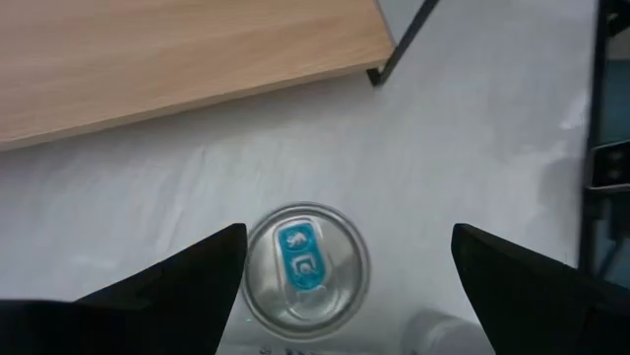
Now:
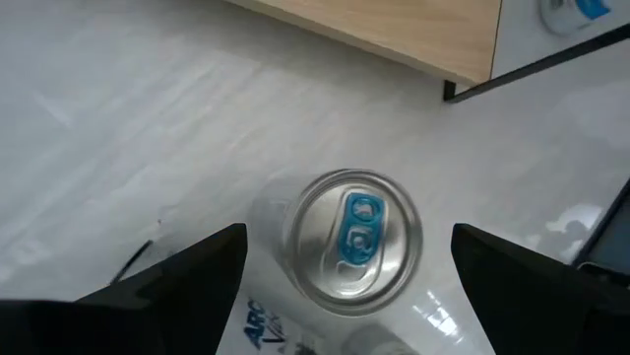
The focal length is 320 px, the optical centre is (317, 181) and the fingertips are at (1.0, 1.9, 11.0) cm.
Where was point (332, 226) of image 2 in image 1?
[277, 270]
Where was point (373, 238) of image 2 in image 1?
[316, 257]
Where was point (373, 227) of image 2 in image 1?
[312, 248]
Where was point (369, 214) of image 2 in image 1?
[303, 240]
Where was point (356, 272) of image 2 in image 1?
[317, 293]
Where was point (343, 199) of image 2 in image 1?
[275, 241]
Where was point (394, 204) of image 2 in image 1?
[322, 219]
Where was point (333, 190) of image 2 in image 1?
[263, 238]
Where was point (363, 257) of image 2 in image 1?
[316, 279]
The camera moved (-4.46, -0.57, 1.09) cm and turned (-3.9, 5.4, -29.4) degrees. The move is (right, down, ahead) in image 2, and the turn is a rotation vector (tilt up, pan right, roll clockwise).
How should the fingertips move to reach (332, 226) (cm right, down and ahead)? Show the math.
Match in image 1: (277, 270)
Lens distortion: small
With the camera's turn undone = (277, 270) rotated by (3.9, -5.4, 29.4) degrees = (214, 211)
Disparity in x = 214 − 332 = -118 px
Pixels from centre = 214 − 317 = -103 px
Depth = (focal length × move right − pixels from centre × move ahead) / disparity = (320 × (-4.46) − (-103) × 1.09) / (-118) = (-1427.2 − (-112.27)) / (-118) = -1314.93 / (-118) = 11.1 cm
Right of the camera = (x − centre x) × depth / focal length = (332 − 317) × 11.1 / 320 = 0.5 cm
Down from the camera = (y − centre y) × depth / focal length = (226 − 181) × 11.1 / 320 = 1.6 cm
Offset = (right, down, depth) − fingertips = (0.5, 1.6, 11.1) − (1.0, 1.9, 11.0) = (-0.5, -0.3, 0.1) cm
If I closed now, would that point be between the fingertips? yes
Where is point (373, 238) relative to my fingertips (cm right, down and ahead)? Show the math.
Match in image 1: (316, 257)
Lens distortion: small
With the camera's turn undone = (316, 257) rotated by (3.9, -5.4, 29.4) degrees = (256, 218)
Disparity in x = 256 − 373 = -117 px
Pixels from centre = 256 − 317 = -61 px
Depth = (focal length × move right − pixels from centre × move ahead) / disparity = (320 × (-4.46) − (-61) × 1.09) / (-117) = (-1427.2 − (-66.49)) / (-117) = -1360.71 / (-117) = 11.6 cm
Right of the camera = (x − centre x) × depth / focal length = (373 − 317) × 11.6 / 320 = 2.0 cm
Down from the camera = (y − centre y) × depth / focal length = (238 − 181) × 11.6 / 320 = 2.1 cm
Offset = (right, down, depth) − fingertips = (2.0, 2.1, 11.6) − (1.0, 1.9, 11.0) = (1.0, 0.2, 0.6) cm
If I closed now, would that point be between the fingertips? maybe
